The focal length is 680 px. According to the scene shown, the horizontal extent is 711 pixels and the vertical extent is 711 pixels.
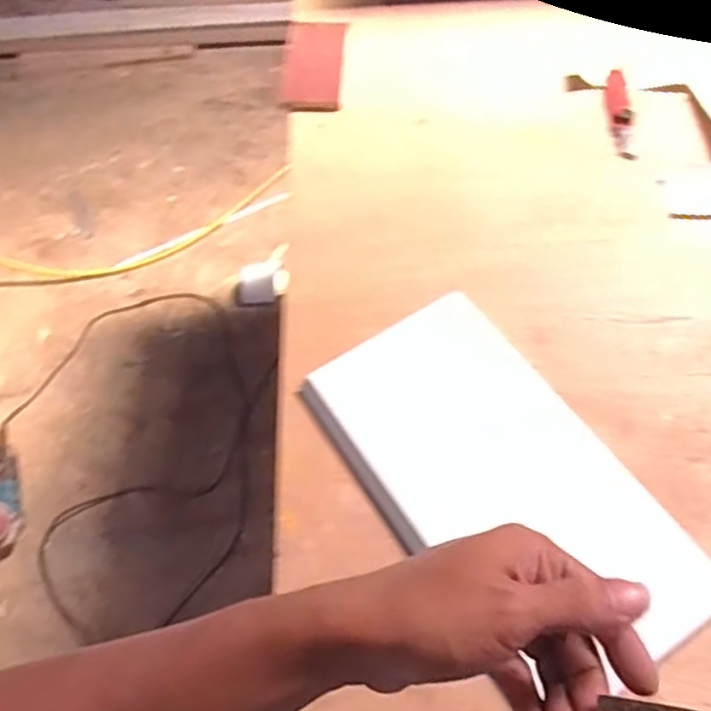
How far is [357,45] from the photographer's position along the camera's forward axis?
101.5 cm

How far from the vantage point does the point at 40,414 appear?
1.64 meters

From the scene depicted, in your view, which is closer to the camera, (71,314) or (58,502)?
(58,502)

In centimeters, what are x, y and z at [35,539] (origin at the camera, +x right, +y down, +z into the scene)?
(-69.2, 39.8, 146.4)

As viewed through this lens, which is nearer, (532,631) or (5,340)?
(532,631)

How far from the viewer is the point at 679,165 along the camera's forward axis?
0.86 m

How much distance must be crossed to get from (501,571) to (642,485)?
38.2cm

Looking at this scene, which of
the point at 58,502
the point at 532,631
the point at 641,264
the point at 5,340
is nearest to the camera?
the point at 532,631

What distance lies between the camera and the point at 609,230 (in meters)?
0.82

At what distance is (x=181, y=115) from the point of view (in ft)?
7.29

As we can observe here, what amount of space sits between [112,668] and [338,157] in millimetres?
736

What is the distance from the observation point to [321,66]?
0.99 m

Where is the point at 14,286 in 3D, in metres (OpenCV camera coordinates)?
(-0.903, -0.182, 1.795)

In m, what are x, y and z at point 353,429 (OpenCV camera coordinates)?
(-0.002, 0.074, 0.678)

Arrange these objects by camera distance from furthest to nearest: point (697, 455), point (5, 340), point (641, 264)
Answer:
point (5, 340), point (641, 264), point (697, 455)

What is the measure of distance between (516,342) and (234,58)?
1899mm

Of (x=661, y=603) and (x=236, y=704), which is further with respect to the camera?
(x=661, y=603)

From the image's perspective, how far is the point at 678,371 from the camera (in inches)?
27.73

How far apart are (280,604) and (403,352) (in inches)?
17.13

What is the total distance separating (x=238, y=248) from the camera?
1945 millimetres

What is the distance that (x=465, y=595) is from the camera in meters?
0.28

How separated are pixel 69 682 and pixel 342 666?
0.396 ft

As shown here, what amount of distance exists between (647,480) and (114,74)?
7.526 ft
